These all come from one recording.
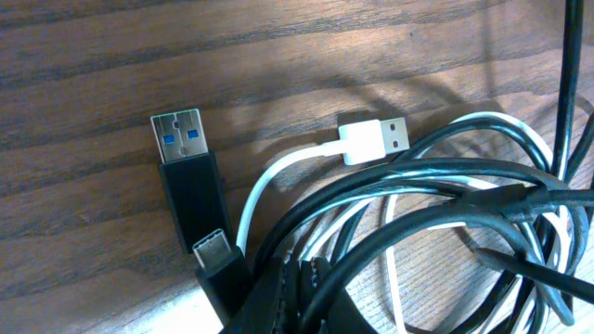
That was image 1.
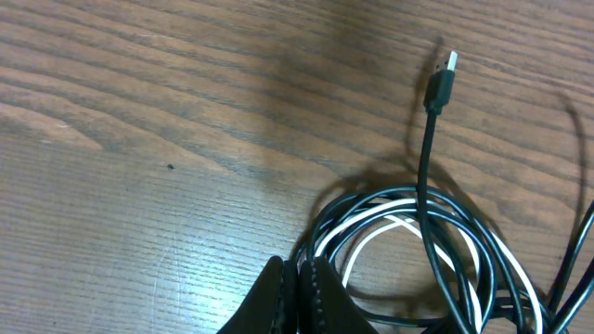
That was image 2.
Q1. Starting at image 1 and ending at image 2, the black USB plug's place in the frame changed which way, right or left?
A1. right

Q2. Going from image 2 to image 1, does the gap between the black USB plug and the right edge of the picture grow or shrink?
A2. grow

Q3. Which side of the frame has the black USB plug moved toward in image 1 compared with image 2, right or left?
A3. left

